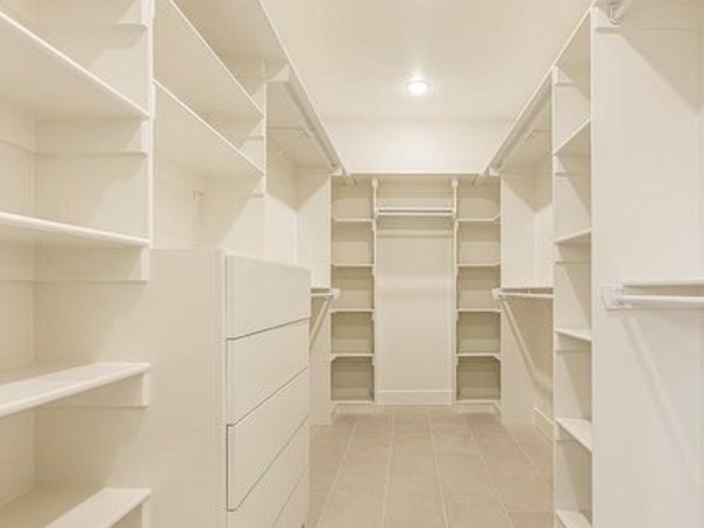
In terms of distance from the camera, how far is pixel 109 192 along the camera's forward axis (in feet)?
4.73

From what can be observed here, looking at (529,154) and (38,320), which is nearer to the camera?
(38,320)

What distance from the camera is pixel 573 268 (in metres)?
2.11

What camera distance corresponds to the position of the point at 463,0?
2.66 m

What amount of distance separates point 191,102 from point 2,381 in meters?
1.47

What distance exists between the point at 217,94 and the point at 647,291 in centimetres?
193

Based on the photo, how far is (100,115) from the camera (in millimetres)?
1429

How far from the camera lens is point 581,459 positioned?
6.90ft

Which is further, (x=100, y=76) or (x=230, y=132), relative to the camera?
(x=230, y=132)

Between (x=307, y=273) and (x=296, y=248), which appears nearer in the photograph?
(x=307, y=273)

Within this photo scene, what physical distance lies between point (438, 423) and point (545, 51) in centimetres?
294

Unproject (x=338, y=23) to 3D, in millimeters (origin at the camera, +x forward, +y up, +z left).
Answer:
(2982, 1419, 58)

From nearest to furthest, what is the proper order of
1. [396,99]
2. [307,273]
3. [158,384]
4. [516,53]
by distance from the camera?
[158,384] → [307,273] → [516,53] → [396,99]

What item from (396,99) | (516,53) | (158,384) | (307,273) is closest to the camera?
(158,384)

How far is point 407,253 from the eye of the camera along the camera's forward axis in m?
4.71

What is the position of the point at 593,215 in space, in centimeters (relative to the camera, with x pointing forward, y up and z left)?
(174, 18, -92)

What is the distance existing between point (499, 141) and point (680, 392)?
10.7ft

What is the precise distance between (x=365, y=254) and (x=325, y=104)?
4.61ft

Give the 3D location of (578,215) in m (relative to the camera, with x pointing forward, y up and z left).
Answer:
(2.12, 0.22, -1.05)

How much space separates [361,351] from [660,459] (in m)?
3.23

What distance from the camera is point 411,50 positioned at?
3.23m

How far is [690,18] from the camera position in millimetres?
1699

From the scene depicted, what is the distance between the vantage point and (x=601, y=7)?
1750 mm
